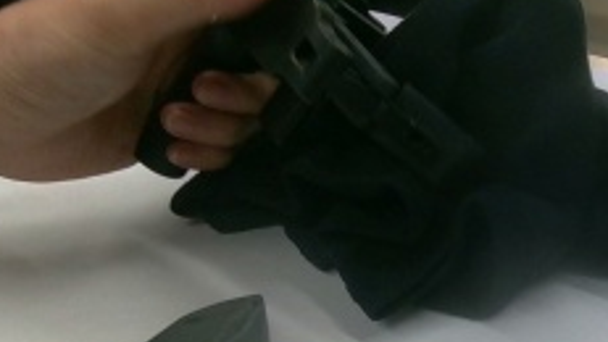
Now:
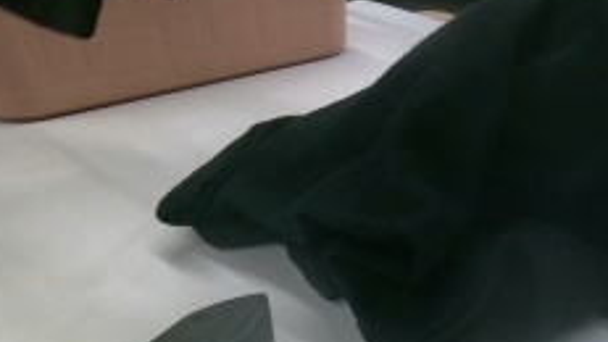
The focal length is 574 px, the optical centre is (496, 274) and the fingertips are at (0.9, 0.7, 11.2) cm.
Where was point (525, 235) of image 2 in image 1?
[484, 196]
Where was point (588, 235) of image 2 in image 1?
[543, 199]
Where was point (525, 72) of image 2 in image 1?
[473, 55]
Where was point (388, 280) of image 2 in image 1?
[376, 241]
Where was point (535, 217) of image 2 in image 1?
[496, 184]
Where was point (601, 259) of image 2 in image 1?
[556, 220]
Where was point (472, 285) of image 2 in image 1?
[443, 245]
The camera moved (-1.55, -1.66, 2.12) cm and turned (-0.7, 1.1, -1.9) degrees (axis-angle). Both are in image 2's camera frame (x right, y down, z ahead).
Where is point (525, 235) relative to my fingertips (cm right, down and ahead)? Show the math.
Match in image 1: (484, 196)
Lens distortion: small
Corrected for the turn = (484, 196) rotated by (0.7, -1.1, 1.9) degrees = (476, 188)
Disparity in x = 476 − 525 = -49 px
Pixels from centre = 476 − 496 = -20 px
Depth = (focal length × move right − pixels from centre × move ahead) ÷ disparity = (574 × (-1.55) − (-20) × 2.12) ÷ (-49) = (-889.7 − (-42.4)) ÷ (-49) = -847.3 ÷ (-49) = 17.3 cm
Right of the camera = (x − centre x) × depth ÷ focal length = (525 − 496) × 17.3 ÷ 574 = 0.9 cm
Down from the camera = (y − centre y) × depth ÷ focal length = (235 − 274) × 17.3 ÷ 574 = -1.2 cm
Offset = (right, down, depth) − fingertips = (0.9, -1.2, 17.3) − (0.9, 0.7, 11.2) = (0.0, -1.9, 6.1) cm
Between the fingers? no
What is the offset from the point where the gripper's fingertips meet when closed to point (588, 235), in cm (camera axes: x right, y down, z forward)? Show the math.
Match in image 1: (543, 199)
Lens distortion: small
Corrected for the turn = (543, 199) rotated by (0.7, -1.1, 1.9) degrees = (535, 193)
Disparity in x = 535 − 588 = -53 px
Pixels from centre = 535 − 496 = 39 px
Depth = (focal length × move right − pixels from centre × move ahead) ÷ disparity = (574 × (-1.55) − 39 × 2.12) ÷ (-53) = (-889.7 − 82.68) ÷ (-53) = -972.38 ÷ (-53) = 18.3 cm
Right of the camera = (x − centre x) × depth ÷ focal length = (588 − 496) × 18.3 ÷ 574 = 2.9 cm
Down from the camera = (y − centre y) × depth ÷ focal length = (235 − 274) × 18.3 ÷ 574 = -1.2 cm
Offset = (right, down, depth) − fingertips = (2.9, -1.2, 18.3) − (0.9, 0.7, 11.2) = (2.0, -1.9, 7.1) cm
Between the fingers? no
